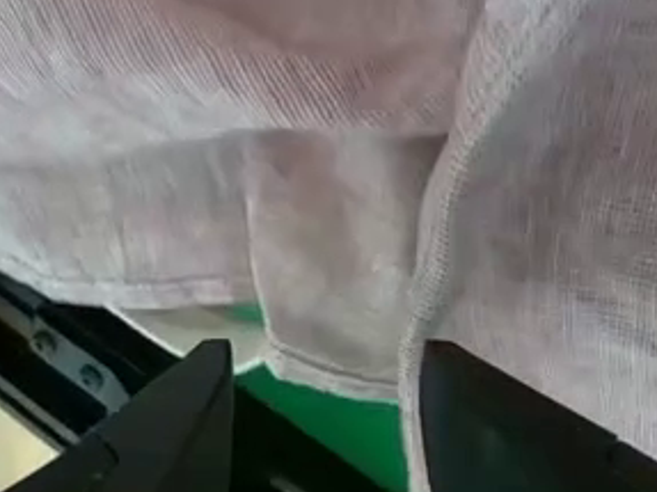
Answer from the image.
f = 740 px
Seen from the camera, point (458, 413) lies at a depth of 9 centimeters.
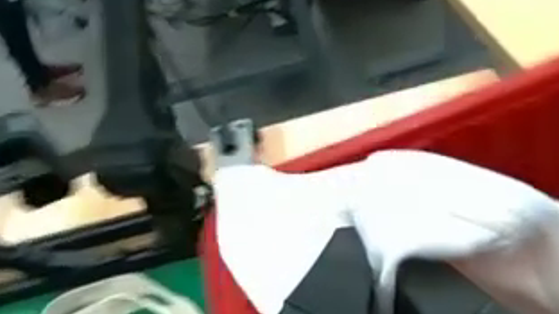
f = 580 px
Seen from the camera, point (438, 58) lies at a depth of 212 centimeters.
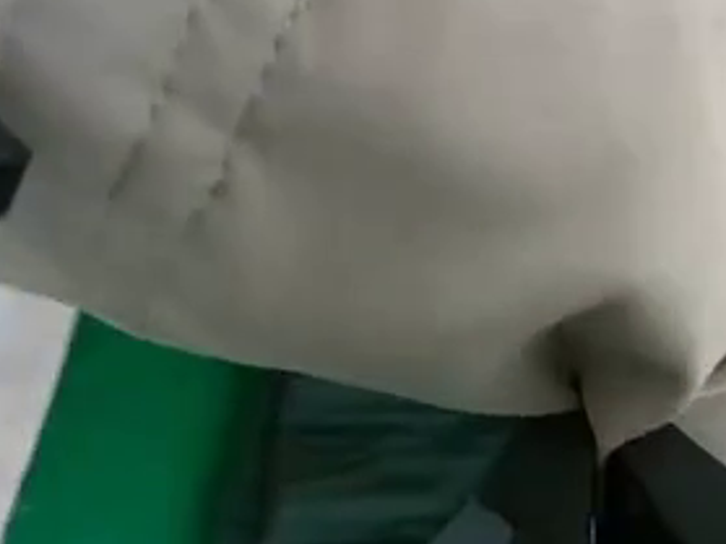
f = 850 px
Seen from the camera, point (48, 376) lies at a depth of 18 centimeters.
